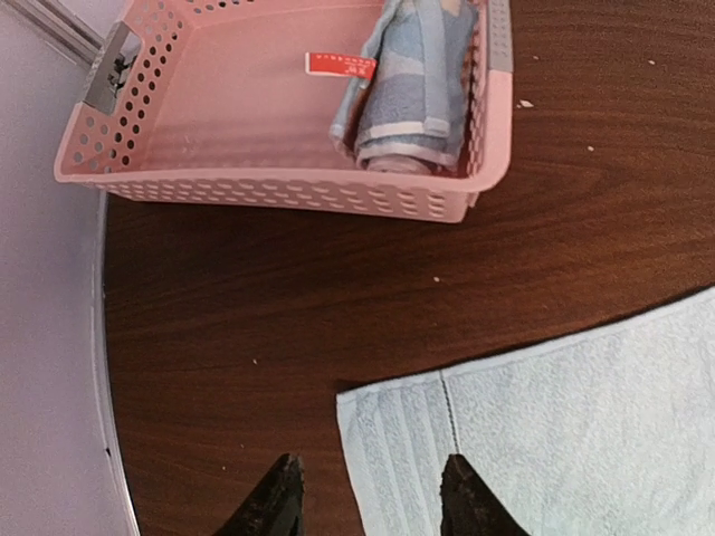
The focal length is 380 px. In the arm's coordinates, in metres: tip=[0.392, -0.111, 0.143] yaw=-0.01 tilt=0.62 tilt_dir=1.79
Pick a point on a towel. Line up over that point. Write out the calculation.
Towel: at (587, 429)
Going straight down, the gripper lands at: (405, 402)
Gap right in the image: about 0.117 m
Gap up in the image: about -0.023 m
Image right, in the arm's axes = (cos(yaw), sin(yaw)) = (cos(-0.01), sin(-0.01)) = (1.000, -0.010)
Image up, in the arm's axes = (-sin(yaw), cos(yaw)) = (0.010, 1.000)
Move = gap right * image right + gap up * image up = 0.117 * (1.000, -0.010) + (-0.023) * (0.010, 1.000) = (0.117, -0.024) m
New position = tip + move = (0.392, -0.111) + (0.117, -0.024) = (0.509, -0.135) m
Distance to move = sqrt(0.117^2 + (-0.024)^2) = 0.119 m
Lined up before the move (within 0.02 m)? 0.119 >= 0.02, so no
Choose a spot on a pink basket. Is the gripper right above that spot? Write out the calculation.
Pink basket: at (217, 117)
Going straight down, the gripper lands at: (405, 402)
Gap right in the image: about -0.144 m
Gap up in the image: about 0.211 m
Image right, in the arm's axes = (cos(yaw), sin(yaw)) = (cos(-0.01), sin(-0.01)) = (1.000, -0.010)
Image up, in the arm's axes = (-sin(yaw), cos(yaw)) = (0.010, 1.000)
Move = gap right * image right + gap up * image up = -0.144 * (1.000, -0.010) + 0.211 * (0.010, 1.000) = (-0.142, 0.212) m
New position = tip + move = (0.392, -0.111) + (-0.142, 0.212) = (0.250, 0.101) m
Distance to move = sqrt((-0.142)^2 + 0.212^2) = 0.255 m
Lined up (within 0.02 m)? 0.255 >= 0.02, so no
